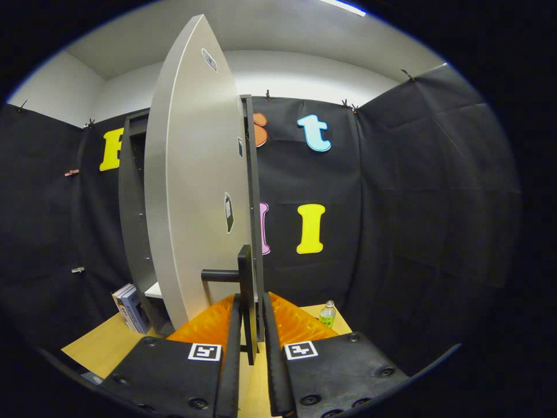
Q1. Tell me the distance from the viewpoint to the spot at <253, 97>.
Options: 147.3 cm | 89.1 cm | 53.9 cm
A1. 89.1 cm

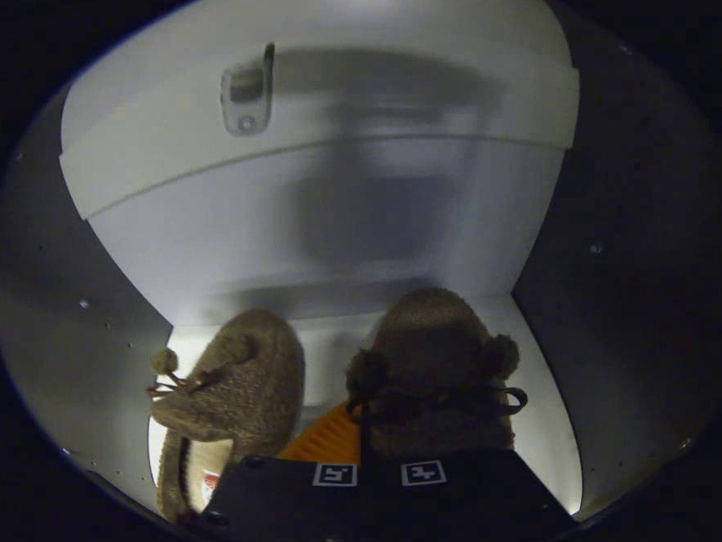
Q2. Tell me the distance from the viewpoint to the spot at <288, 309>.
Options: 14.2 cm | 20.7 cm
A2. 20.7 cm

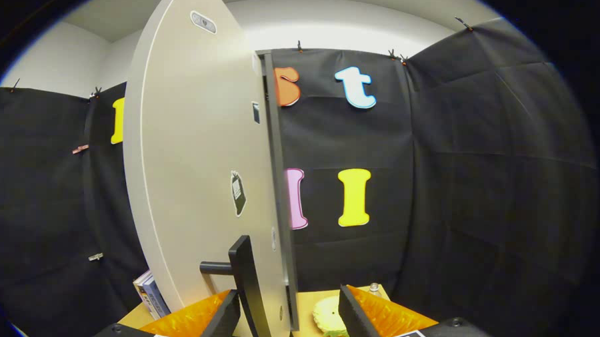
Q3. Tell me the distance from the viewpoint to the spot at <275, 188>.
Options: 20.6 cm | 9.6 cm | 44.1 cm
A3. 44.1 cm

